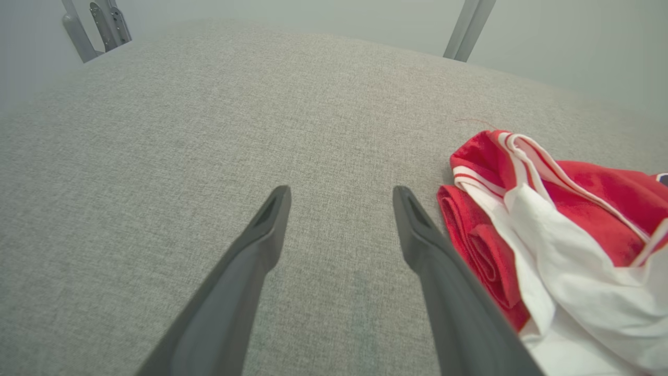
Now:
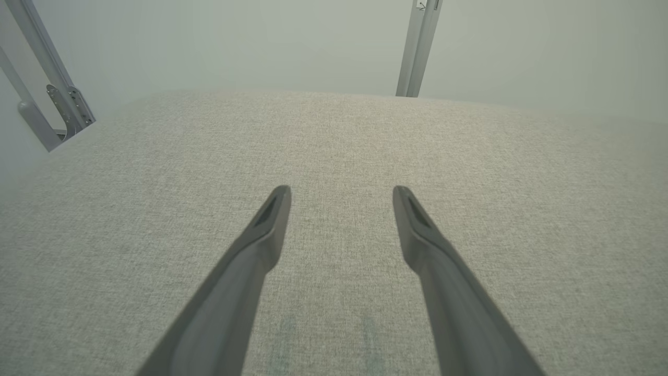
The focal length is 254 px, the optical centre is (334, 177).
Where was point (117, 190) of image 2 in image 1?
[172, 90]
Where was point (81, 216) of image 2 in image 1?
[138, 108]
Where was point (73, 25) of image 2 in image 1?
out of view
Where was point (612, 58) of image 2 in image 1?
out of view
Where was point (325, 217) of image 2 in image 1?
[380, 142]
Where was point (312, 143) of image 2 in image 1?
[367, 75]
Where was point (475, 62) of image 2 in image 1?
[537, 31]
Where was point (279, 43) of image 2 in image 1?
out of view
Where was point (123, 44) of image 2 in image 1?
out of view
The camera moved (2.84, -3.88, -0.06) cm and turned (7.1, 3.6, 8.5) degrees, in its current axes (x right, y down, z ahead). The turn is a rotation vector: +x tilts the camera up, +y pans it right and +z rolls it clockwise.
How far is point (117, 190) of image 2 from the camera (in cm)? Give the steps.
Same point in image 1: (172, 90)
Lens distortion: too large to triangulate
Depth ≈ 22.2 cm
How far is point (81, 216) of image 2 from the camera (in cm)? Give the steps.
Same point in image 1: (138, 108)
Lens distortion: too large to triangulate
Depth ≈ 19.9 cm
